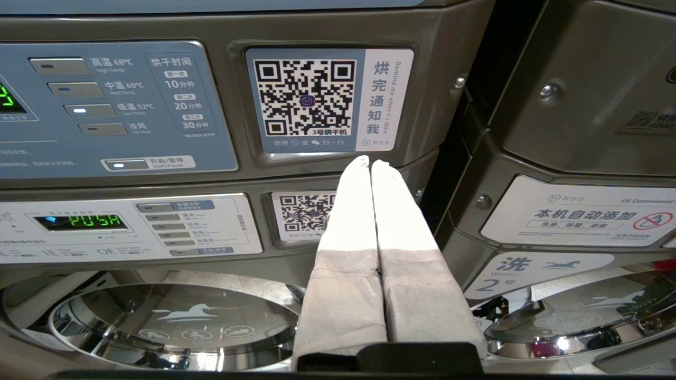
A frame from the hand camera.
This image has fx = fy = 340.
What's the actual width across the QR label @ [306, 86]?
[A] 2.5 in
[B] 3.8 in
[A] 2.5 in
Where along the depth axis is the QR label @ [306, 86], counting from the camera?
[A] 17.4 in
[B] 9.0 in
[B] 9.0 in
